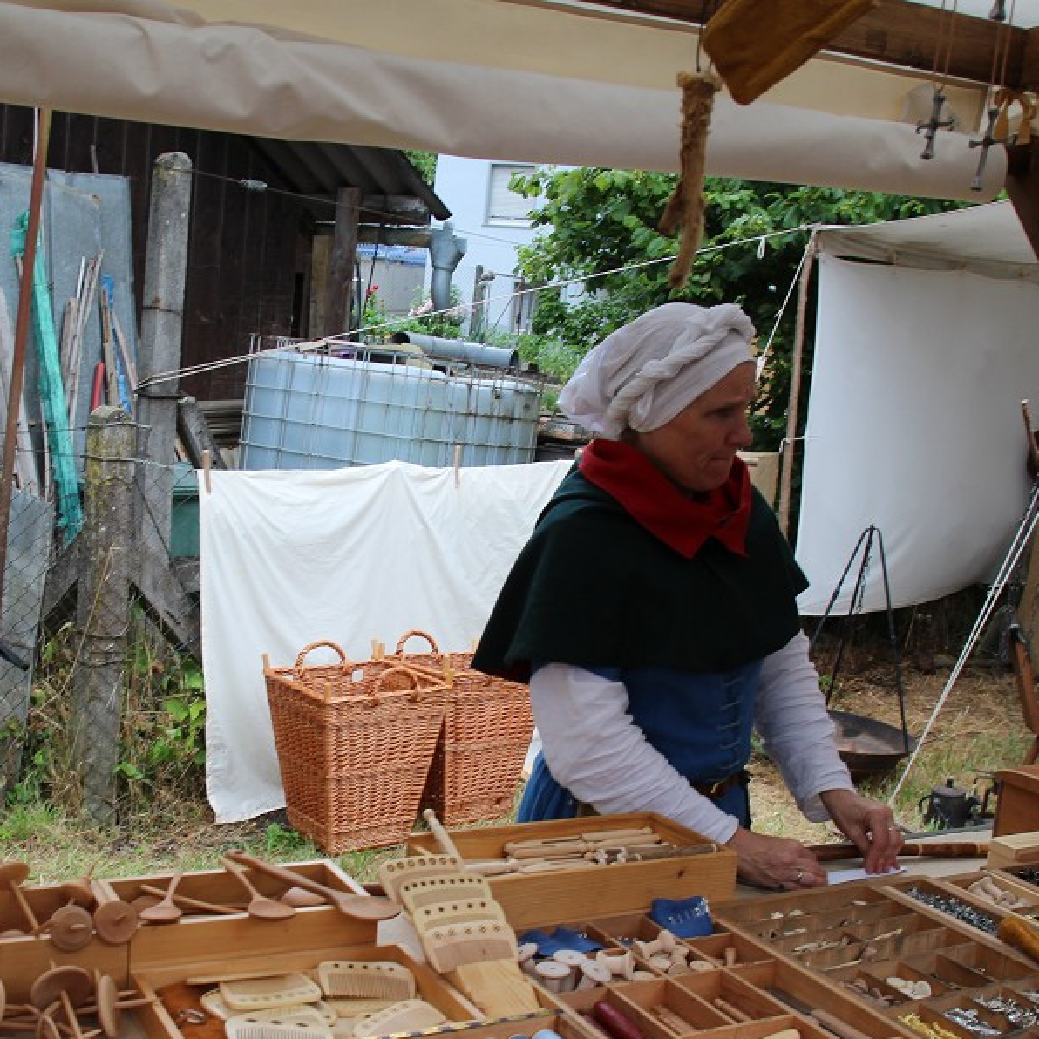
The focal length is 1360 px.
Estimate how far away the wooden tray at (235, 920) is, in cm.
196.0
